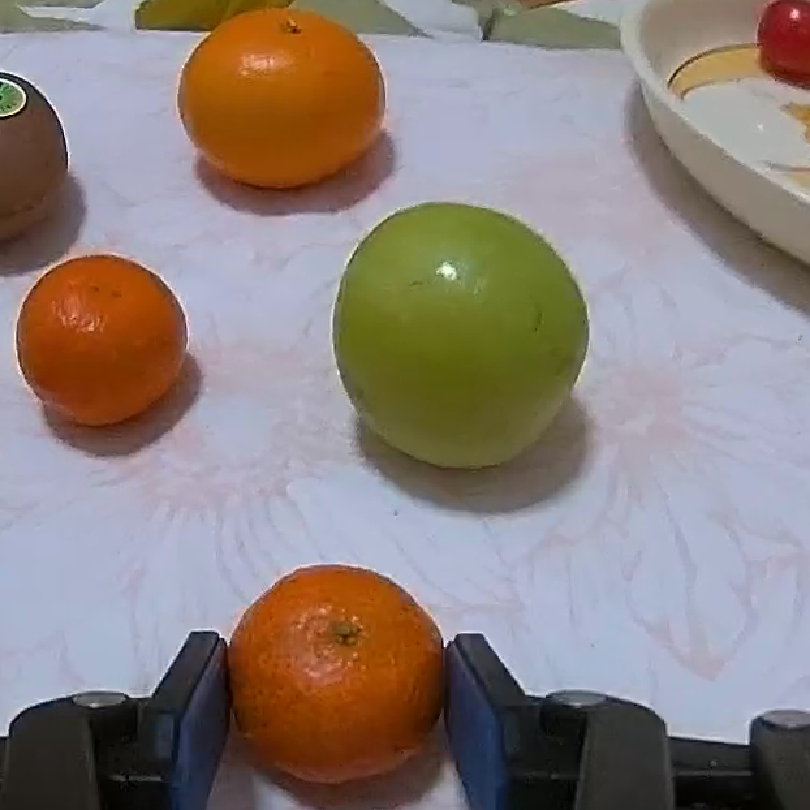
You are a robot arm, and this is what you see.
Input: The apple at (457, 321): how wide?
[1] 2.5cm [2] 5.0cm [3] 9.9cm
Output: 2
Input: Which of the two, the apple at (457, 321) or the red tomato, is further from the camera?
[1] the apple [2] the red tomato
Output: 2
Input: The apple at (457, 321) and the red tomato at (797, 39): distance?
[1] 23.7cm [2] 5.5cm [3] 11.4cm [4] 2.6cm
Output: 1
